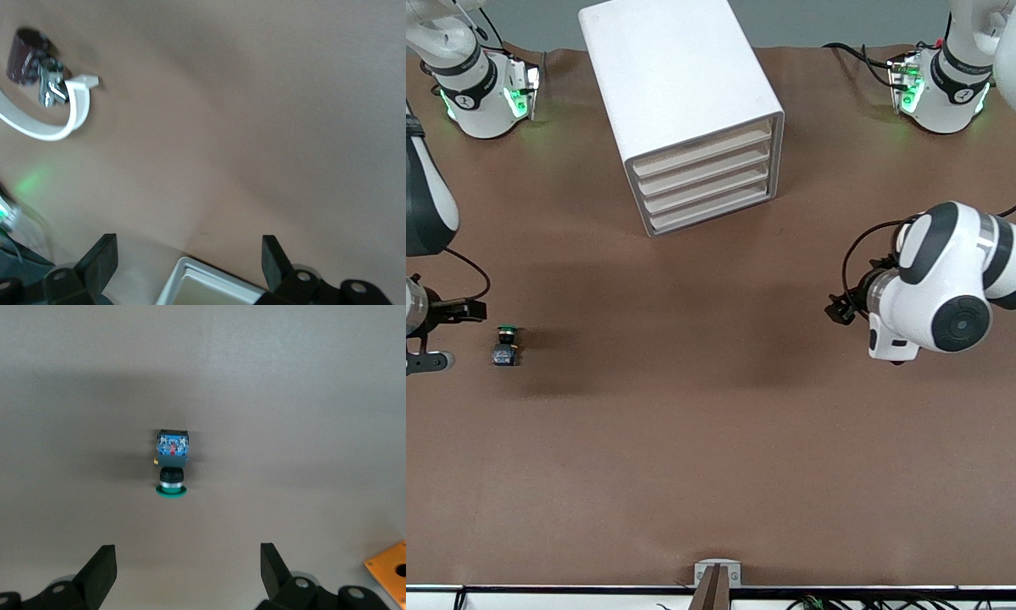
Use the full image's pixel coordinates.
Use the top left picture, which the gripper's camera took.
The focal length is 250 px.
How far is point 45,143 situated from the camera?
1.211ft

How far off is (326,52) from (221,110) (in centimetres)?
10.7

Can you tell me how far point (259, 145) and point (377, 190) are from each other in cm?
13.4

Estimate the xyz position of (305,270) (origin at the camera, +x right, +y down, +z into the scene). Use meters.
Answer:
(0.044, 0.050, 0.106)

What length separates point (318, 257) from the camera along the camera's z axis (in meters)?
0.351

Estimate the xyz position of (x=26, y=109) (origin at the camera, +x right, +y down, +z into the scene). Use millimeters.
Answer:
(-249, -64, 340)

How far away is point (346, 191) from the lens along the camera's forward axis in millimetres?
272

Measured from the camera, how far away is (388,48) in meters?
0.187

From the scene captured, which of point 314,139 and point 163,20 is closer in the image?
point 163,20

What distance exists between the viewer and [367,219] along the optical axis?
0.288 metres

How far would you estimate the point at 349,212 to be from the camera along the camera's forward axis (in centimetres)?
28.8

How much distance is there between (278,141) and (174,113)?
0.117 metres

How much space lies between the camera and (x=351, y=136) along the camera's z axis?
23.5cm

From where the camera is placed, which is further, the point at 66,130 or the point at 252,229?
the point at 252,229

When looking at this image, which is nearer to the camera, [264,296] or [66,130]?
[264,296]

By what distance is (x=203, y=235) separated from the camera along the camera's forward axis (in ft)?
1.302

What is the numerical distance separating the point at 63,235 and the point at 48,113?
332 mm
